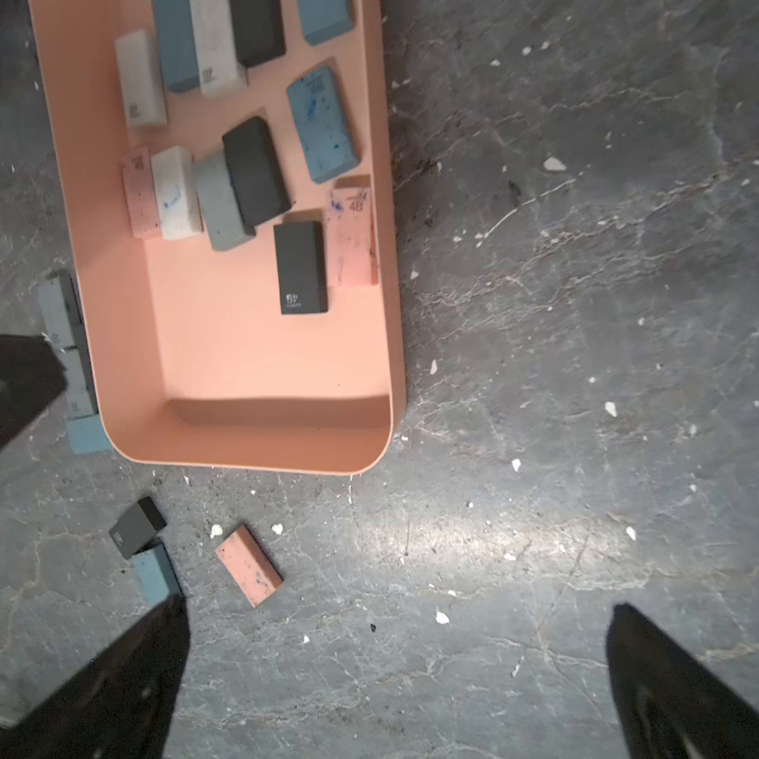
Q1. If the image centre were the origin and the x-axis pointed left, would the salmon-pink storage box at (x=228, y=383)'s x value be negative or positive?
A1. Positive

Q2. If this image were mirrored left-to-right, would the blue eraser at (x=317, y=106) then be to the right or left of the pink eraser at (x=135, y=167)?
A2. Left

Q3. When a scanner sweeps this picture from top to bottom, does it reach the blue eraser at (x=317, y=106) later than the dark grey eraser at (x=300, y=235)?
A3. No

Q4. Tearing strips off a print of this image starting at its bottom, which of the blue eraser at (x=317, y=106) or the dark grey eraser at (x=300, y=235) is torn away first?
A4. The dark grey eraser

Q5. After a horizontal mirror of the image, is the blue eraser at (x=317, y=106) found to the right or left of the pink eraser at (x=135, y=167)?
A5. Left

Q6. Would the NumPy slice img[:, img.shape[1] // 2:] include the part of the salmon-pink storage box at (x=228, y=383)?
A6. No

